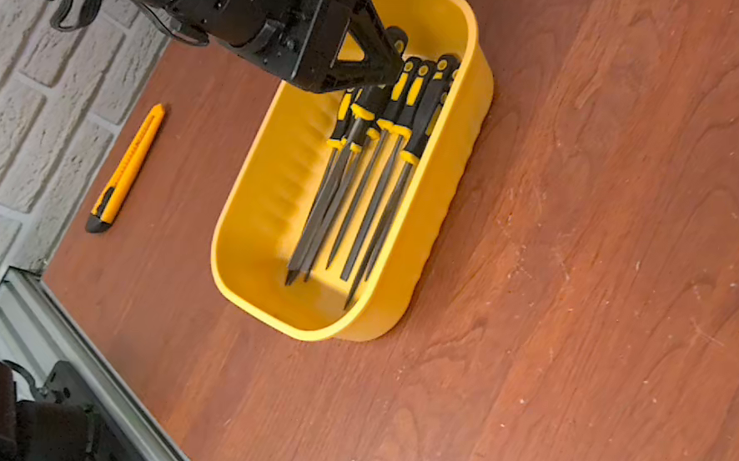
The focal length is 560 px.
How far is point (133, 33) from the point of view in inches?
30.07

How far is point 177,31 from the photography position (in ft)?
0.99

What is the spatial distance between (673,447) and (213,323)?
0.37 metres

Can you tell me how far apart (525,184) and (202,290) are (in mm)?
314

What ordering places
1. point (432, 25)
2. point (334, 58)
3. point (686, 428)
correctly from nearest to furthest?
point (686, 428)
point (334, 58)
point (432, 25)

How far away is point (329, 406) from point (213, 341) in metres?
0.14

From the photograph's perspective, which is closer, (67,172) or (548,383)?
(548,383)

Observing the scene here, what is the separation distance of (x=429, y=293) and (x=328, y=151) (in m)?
0.17

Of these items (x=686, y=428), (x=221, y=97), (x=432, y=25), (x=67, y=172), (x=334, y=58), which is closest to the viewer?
(x=686, y=428)

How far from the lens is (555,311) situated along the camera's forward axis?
1.097 ft

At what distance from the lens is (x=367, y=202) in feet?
1.47

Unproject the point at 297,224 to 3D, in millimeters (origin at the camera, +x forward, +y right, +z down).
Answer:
(483, -60, -4)

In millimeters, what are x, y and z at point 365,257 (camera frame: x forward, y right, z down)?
(424, -2, 19)

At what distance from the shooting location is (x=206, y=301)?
0.52 m

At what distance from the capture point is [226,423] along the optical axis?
46.1 centimetres

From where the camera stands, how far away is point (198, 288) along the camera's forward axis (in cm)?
53.8

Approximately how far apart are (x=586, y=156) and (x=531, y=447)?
0.566ft

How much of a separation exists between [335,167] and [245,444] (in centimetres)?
21.7

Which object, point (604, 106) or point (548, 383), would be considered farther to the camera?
point (604, 106)

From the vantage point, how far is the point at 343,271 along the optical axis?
0.44 meters

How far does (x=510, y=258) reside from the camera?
1.189ft

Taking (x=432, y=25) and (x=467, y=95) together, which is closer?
(x=467, y=95)

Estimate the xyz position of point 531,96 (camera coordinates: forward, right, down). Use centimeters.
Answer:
(39.3, 11.6, -8.9)
